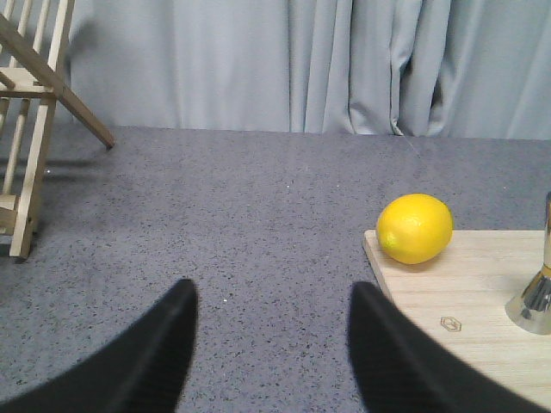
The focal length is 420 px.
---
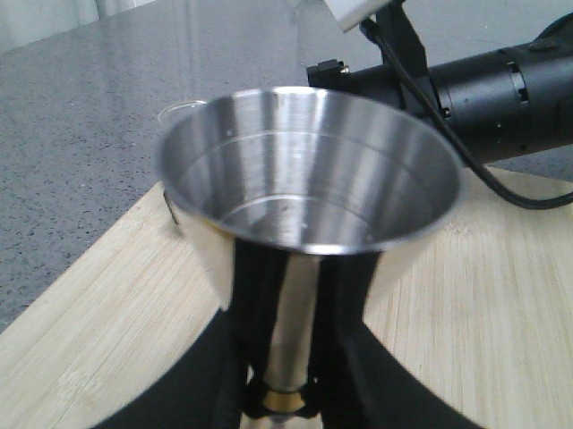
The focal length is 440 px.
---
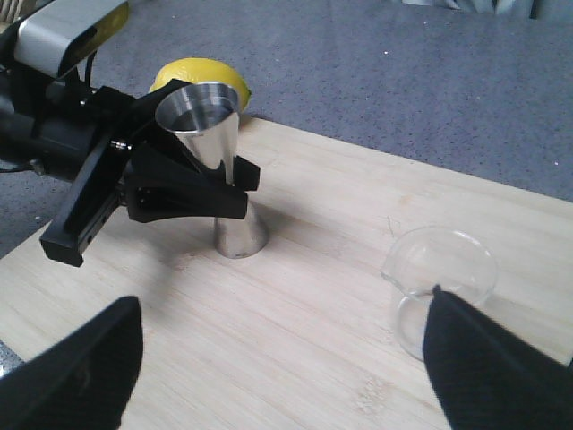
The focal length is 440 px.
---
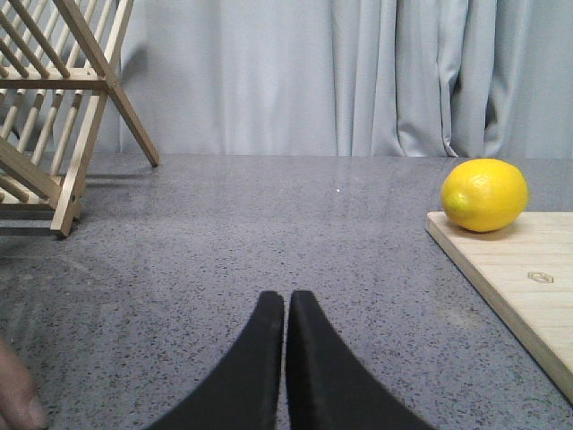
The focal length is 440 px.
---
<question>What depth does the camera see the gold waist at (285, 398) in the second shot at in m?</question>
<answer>0.095 m.</answer>
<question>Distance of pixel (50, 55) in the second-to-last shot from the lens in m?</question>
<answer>0.216 m.</answer>
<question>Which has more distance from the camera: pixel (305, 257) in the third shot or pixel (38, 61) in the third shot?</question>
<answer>Pixel (305, 257) in the third shot.</answer>
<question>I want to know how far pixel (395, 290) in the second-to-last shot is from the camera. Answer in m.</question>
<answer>0.274 m.</answer>
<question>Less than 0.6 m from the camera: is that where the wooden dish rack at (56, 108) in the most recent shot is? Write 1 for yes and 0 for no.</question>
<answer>1</answer>
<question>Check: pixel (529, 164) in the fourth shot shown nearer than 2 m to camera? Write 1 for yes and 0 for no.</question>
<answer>1</answer>
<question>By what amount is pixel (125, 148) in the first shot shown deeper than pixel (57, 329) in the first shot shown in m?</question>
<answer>0.307 m.</answer>
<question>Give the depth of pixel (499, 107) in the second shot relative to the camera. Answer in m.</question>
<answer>0.207 m.</answer>
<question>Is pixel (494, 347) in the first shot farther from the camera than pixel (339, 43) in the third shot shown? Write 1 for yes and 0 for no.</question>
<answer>0</answer>
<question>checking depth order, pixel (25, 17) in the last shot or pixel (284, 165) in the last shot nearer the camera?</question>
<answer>Pixel (25, 17) in the last shot.</answer>
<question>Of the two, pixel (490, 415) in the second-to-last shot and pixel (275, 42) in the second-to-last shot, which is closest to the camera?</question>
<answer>Pixel (490, 415) in the second-to-last shot.</answer>
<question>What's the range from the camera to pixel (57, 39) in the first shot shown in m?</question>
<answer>0.494 m.</answer>
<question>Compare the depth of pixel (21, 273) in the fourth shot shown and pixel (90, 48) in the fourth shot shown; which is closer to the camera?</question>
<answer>Pixel (21, 273) in the fourth shot shown.</answer>
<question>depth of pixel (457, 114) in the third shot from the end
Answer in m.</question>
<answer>0.209 m.</answer>
